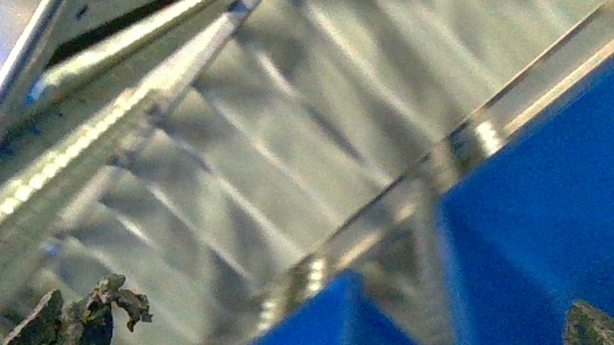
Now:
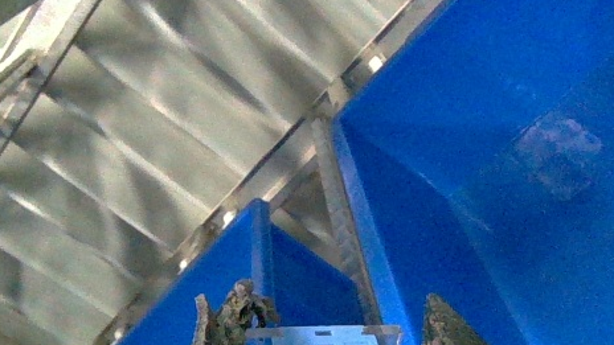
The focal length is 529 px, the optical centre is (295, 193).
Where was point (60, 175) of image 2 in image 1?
[164, 203]
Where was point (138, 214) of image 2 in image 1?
[231, 248]
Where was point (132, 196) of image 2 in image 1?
[228, 230]
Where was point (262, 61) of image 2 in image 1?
[367, 114]
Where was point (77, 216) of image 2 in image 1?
[175, 243]
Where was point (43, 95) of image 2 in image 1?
[159, 131]
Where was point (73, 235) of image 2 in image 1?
[168, 261]
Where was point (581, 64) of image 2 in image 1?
out of view
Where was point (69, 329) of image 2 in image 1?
out of view
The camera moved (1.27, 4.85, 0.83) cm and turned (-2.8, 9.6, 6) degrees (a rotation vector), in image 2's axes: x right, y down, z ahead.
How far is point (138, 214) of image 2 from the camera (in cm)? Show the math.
Same point in image 1: (231, 248)
Lens distortion: small
Without the rotation = (231, 248) rotated by (2.8, -9.6, -6) degrees = (144, 235)
Shift in y = 235 - 214 = 21 px
Pixels from centre = 235 - 193 = 42 px
Depth = (focal length * move down - pixels from centre * move ahead) / shift = (529 * 4.85 - 42 * 0.83) / 21 = (2565.65 - 34.86) / 21 = 2530.79 / 21 = 120.5 cm
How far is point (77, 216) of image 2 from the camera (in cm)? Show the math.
Same point in image 1: (175, 243)
Lens distortion: small
Without the rotation = (175, 243) rotated by (2.8, -9.6, -6) degrees = (83, 237)
Shift in y = 237 - 216 = 21 px
Pixels from centre = 237 - 193 = 44 px
Depth = (focal length * move down - pixels from centre * move ahead) / shift = (529 * 4.85 - 44 * 0.83) / 21 = (2565.65 - 36.52) / 21 = 2529.13 / 21 = 120.4 cm
